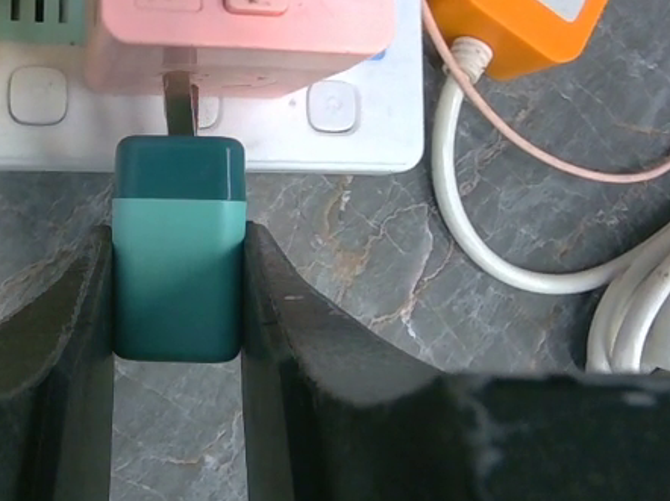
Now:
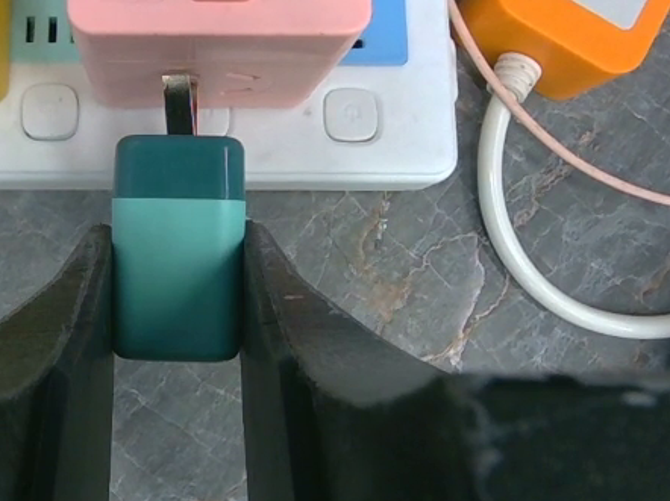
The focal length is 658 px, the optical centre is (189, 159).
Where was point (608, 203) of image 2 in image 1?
[536, 175]
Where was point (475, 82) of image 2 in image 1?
[431, 62]
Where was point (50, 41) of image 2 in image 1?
[37, 20]
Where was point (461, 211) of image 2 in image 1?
[415, 183]
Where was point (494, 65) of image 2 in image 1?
[452, 48]
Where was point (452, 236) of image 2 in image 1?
[406, 207]
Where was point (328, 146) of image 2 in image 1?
[309, 135]
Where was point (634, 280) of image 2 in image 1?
[554, 243]
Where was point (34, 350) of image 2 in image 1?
on the gripper
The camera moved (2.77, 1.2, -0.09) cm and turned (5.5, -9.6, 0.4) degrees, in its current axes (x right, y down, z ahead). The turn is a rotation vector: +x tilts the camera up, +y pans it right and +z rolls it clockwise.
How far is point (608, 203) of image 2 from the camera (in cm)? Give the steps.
Same point in image 1: (536, 175)
Lens distortion: small
With the camera's turn undone = (536, 175) rotated by (-5.5, 9.6, -0.4) degrees = (696, 241)
Shift in x = 696 - 608 = 88 px
Pixels from centre = 696 - 189 = 507 px
Depth = (focal length * move right - pixels from centre * move ahead) / shift = (658 * 2.77 - 507 * (-0.09)) / 88 = (1822.66 - (-45.63)) / 88 = 1868.29 / 88 = 21.2 cm
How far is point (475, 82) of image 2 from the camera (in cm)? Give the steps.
Same point in image 1: (431, 62)
Lens distortion: small
With the camera's turn undone = (431, 62) rotated by (-5.5, 9.6, -0.4) degrees = (562, 119)
Shift in x = 562 - 475 = 87 px
Pixels from centre = 562 - 189 = 373 px
Depth = (focal length * move right - pixels from centre * move ahead) / shift = (658 * 2.77 - 373 * (-0.09)) / 87 = (1822.66 - (-33.57)) / 87 = 1856.23 / 87 = 21.3 cm
